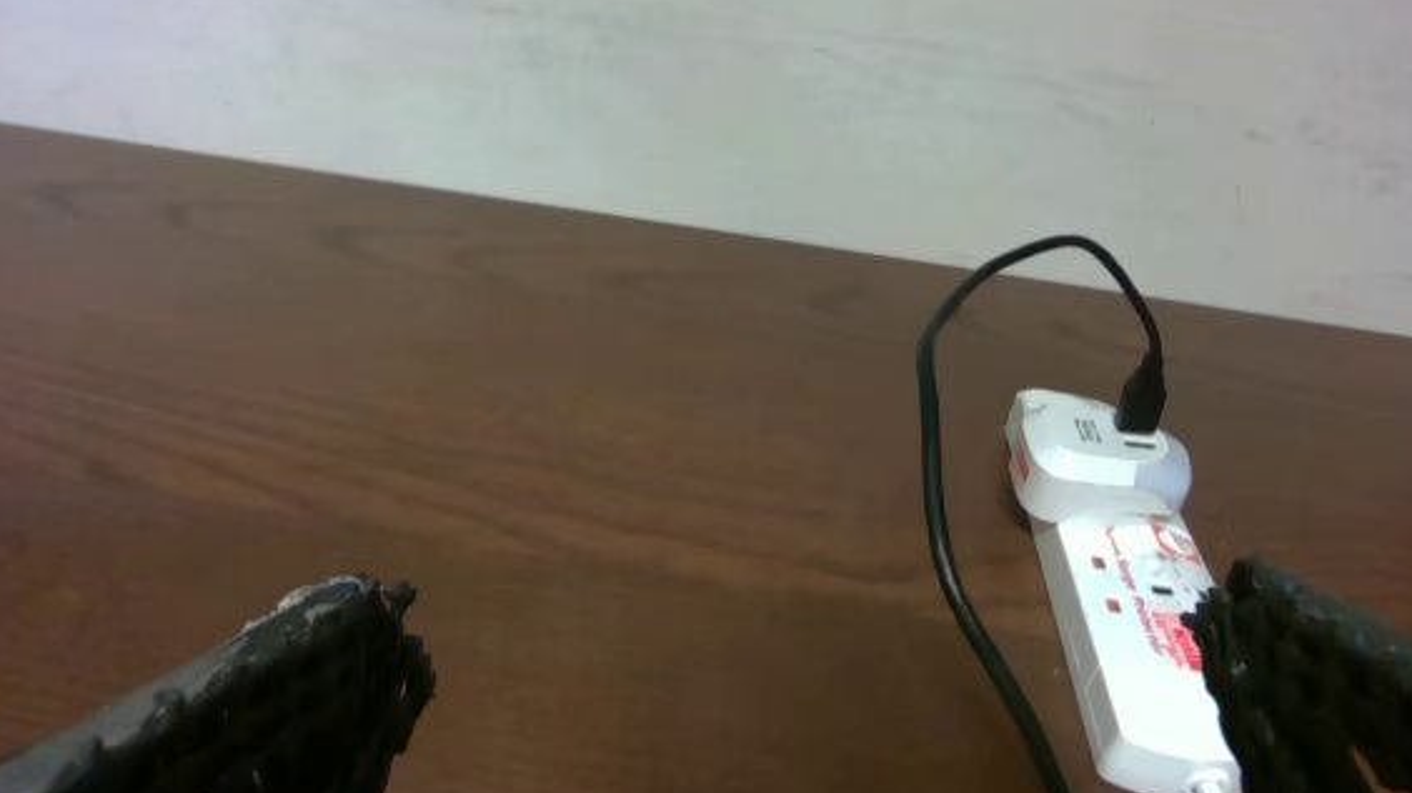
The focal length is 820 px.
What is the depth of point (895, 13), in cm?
54.0
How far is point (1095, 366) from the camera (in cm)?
52.2
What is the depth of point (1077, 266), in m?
0.634
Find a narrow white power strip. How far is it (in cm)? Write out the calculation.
Location: (1102, 479)
Edges: (1055, 610), (1209, 580)
Size in pixels = sqrt((1209 - 1055)^2 + (610 - 580)^2) = 157 px
Actual size: about 6.3 cm
Depth = focal length * actual size / size in pixels = 820 * 6.3 / 157 = 32.9 cm
